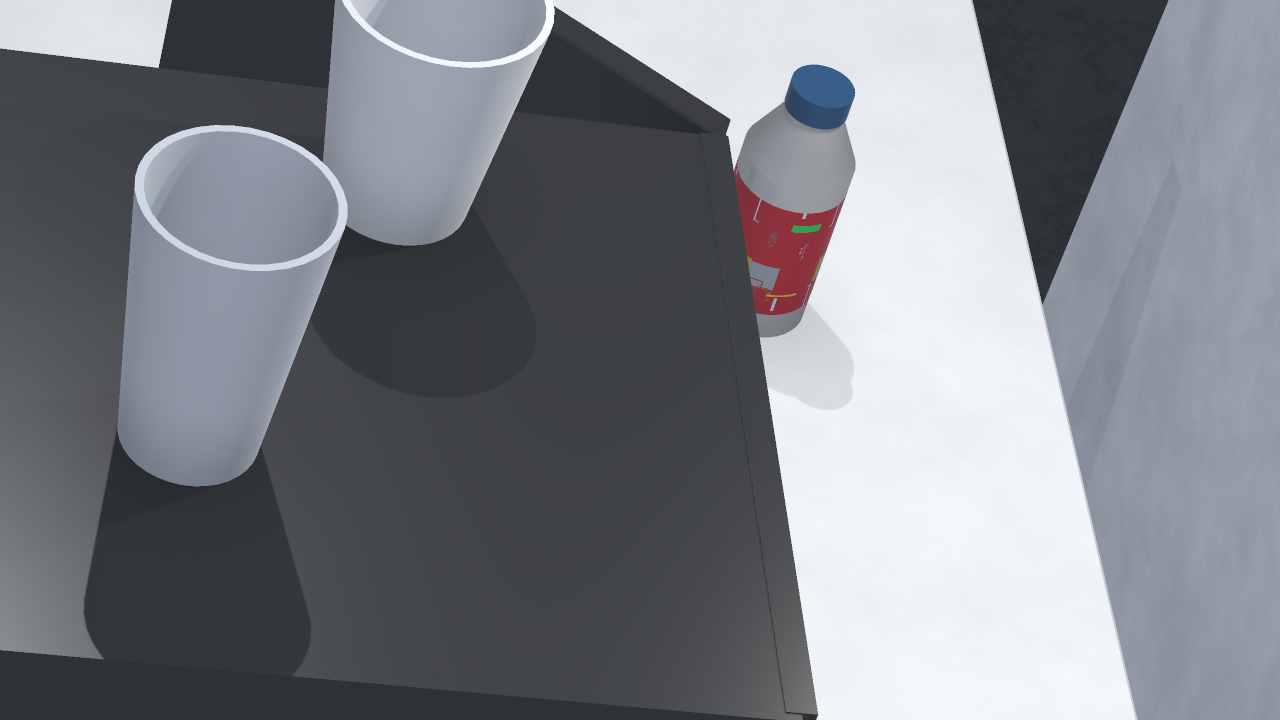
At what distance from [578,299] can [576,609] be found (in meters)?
0.156

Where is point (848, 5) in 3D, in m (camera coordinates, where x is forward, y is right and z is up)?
(2.109, 0.109, 0.185)

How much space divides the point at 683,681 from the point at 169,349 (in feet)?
0.674

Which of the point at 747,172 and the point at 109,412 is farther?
the point at 747,172

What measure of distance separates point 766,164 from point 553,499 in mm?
468

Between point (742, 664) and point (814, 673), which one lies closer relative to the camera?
point (742, 664)

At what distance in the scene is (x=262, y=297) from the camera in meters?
1.299

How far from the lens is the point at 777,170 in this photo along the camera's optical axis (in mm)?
1841

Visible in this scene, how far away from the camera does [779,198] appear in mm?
1847

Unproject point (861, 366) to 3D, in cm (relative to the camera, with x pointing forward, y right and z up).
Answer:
(190.7, 10.5, -0.3)

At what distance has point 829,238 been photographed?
1881 millimetres

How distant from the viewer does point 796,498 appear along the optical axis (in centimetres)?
183.2

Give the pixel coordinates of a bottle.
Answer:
[794, 192]

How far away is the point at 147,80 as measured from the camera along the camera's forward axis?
151.5 centimetres

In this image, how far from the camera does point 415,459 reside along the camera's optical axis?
1.403 meters

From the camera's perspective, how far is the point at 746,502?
1426 millimetres

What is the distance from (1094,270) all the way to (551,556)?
3.428ft

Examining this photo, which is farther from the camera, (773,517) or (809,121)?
(809,121)
